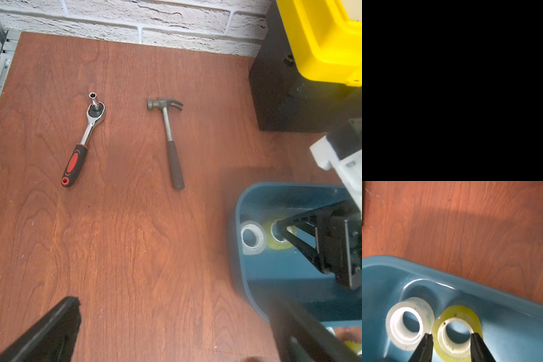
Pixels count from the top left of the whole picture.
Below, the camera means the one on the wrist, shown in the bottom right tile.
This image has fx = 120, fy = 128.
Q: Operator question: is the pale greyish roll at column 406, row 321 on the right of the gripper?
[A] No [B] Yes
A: [A]
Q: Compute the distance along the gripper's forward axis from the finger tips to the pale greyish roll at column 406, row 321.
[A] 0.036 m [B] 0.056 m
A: [A]
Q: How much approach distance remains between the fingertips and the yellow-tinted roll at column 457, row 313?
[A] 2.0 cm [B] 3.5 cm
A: [A]
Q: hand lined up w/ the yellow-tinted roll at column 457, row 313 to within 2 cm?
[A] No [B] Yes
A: [B]
